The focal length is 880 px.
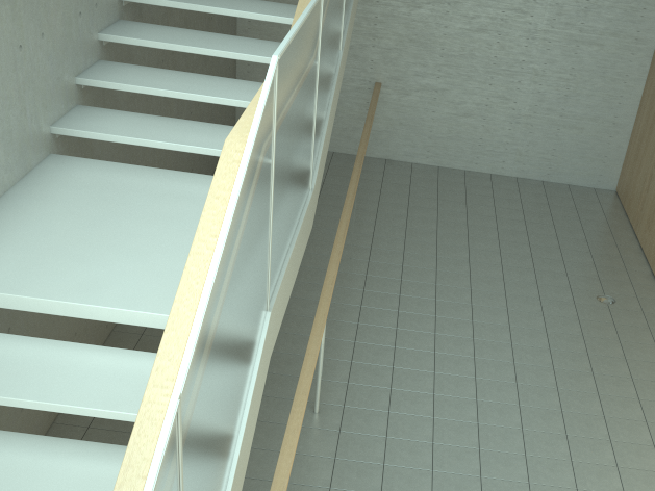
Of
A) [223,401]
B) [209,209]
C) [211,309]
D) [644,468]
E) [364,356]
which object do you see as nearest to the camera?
[211,309]

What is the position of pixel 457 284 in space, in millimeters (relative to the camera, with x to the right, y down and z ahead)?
(1202, 351, 8345)

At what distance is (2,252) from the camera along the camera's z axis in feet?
14.3

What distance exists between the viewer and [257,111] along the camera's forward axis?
127 inches

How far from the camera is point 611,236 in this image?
32.3 feet

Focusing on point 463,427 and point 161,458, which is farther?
point 463,427

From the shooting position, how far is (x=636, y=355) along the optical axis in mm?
7369

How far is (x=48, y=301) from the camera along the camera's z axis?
3.96m

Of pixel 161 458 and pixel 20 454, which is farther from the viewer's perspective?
pixel 20 454

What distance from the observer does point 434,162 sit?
11438 millimetres

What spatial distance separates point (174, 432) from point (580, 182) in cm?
978

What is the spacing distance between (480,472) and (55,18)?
367cm

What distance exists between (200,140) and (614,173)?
23.0ft

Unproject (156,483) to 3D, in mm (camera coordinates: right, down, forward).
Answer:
(-412, 555, 2076)

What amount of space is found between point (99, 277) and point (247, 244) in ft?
4.15

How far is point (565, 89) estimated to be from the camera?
35.9ft

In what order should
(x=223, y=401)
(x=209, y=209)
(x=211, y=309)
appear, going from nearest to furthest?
(x=211, y=309)
(x=223, y=401)
(x=209, y=209)

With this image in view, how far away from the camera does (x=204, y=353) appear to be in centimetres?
259

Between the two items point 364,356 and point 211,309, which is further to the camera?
point 364,356

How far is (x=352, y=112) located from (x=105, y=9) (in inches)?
202

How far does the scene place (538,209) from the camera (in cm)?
1041

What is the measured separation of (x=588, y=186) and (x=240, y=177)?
907 cm

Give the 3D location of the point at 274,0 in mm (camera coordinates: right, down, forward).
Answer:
(-558, -2595, 10996)
